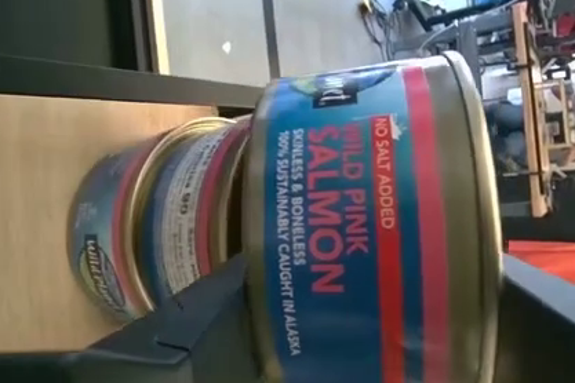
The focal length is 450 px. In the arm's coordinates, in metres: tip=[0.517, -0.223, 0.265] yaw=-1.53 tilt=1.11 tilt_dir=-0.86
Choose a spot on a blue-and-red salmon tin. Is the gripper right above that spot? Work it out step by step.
Blue-and-red salmon tin: at (361, 237)
Where the gripper would land: (92, 268)
Error right in the image: about -0.028 m (as if seen from straight overhead; perspective puts the point's pixel right of the landing spot)
Error up in the image: about 0.002 m
Image right, in the arm's axes = (cos(yaw), sin(yaw)) = (cos(-1.53), sin(-1.53)) = (0.041, -0.999)
Image up, in the arm's axes = (-sin(yaw), cos(yaw)) = (0.999, 0.041)
Move = error right * image right + error up * image up = -0.028 * (0.041, -0.999) + 0.002 * (0.999, 0.041) = (0.001, 0.028) m
New position = tip + move = (0.517, -0.223) + (0.001, 0.028) = (0.518, -0.195) m
Distance to move = sqrt(0.001^2 + 0.028^2) = 0.028 m
Lined up (within 0.02 m)? 0.028 >= 0.02, so no
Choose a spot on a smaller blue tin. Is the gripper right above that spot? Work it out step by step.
Smaller blue tin: at (142, 232)
Where the gripper would land: (92, 268)
Error right in the image: about -0.014 m (as if seen from straight overhead; perspective puts the point's pixel right of the landing spot)
Error up in the image: about 0.010 m
Image right, in the arm's axes = (cos(yaw), sin(yaw)) = (cos(-1.53), sin(-1.53)) = (0.041, -0.999)
Image up, in the arm's axes = (-sin(yaw), cos(yaw)) = (0.999, 0.041)
Move = error right * image right + error up * image up = -0.014 * (0.041, -0.999) + 0.010 * (0.999, 0.041) = (0.009, 0.014) m
New position = tip + move = (0.517, -0.223) + (0.009, 0.014) = (0.526, -0.209) m
Distance to move = sqrt(0.009^2 + 0.014^2) = 0.017 m
Lined up (within 0.02 m)? 0.017 < 0.02, so yes
